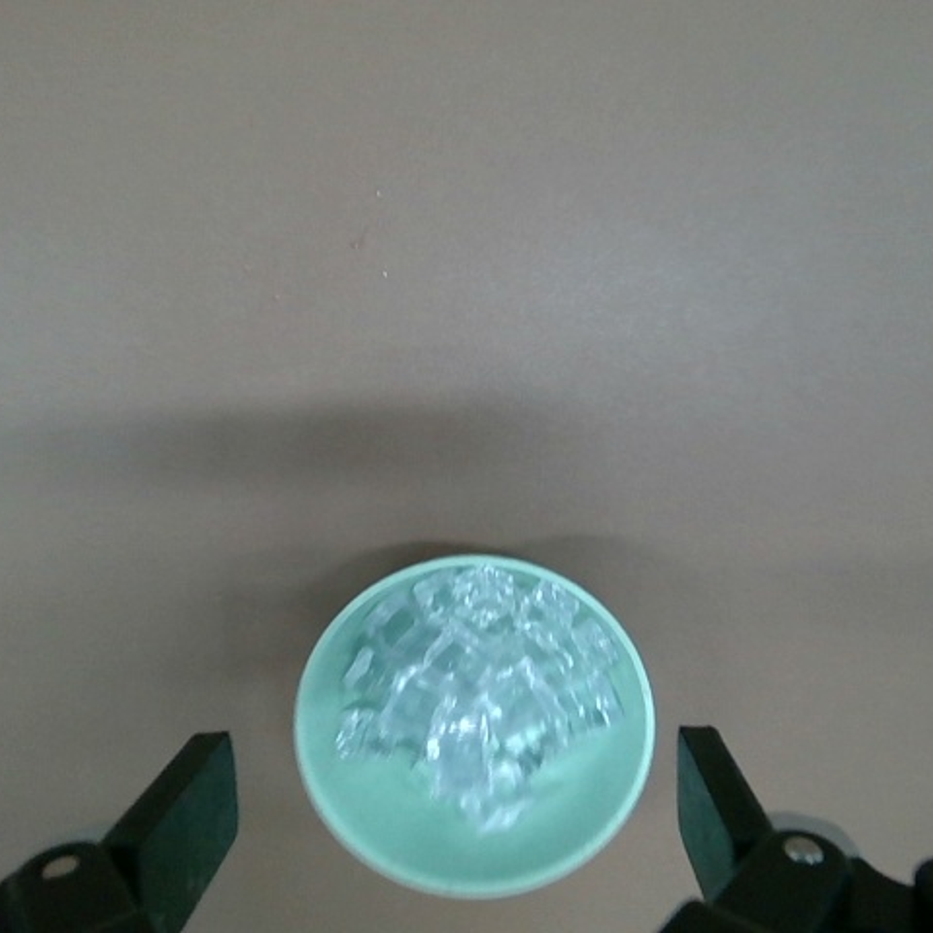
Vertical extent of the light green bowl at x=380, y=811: 2.1in.
